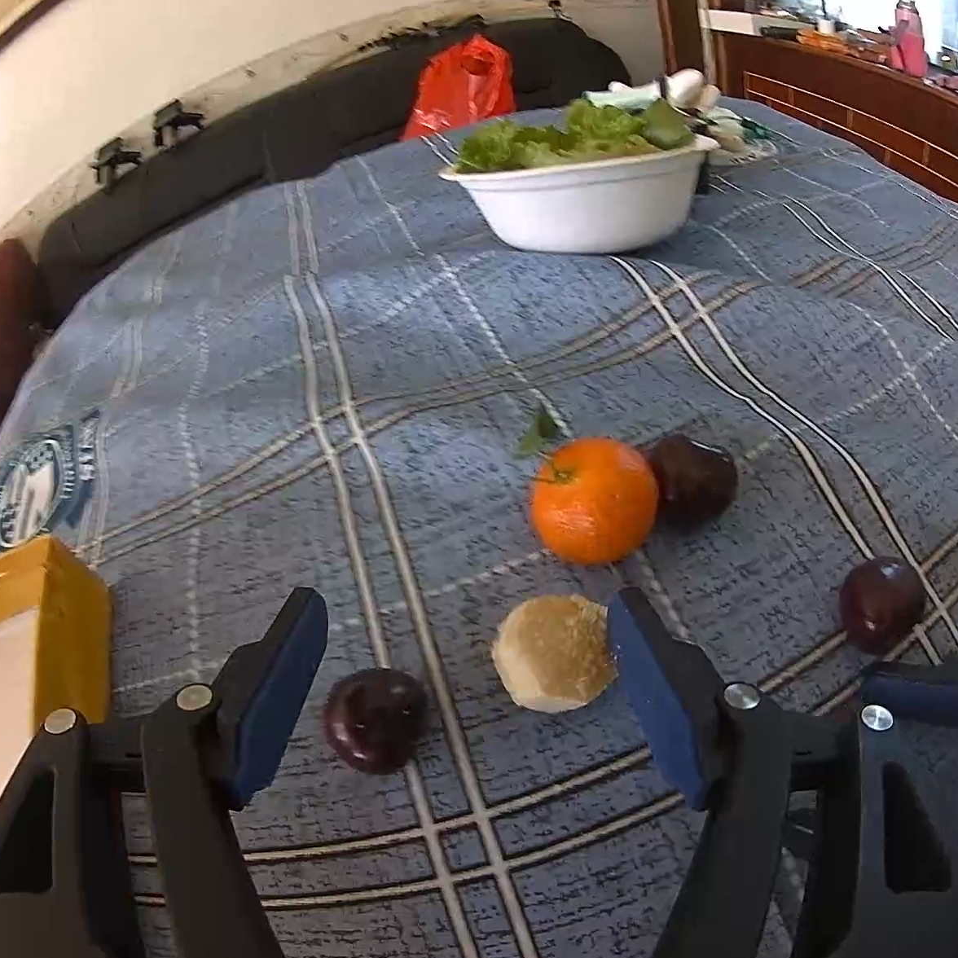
Query: Give me the width of the orange, please.
Result: The span of the orange from edge to edge is 3.6 cm.
Query: Please compare the orange and the red bag and say which is nearer to the camera.
Result: Of the orange and the red bag, nearest the camera position is the orange.
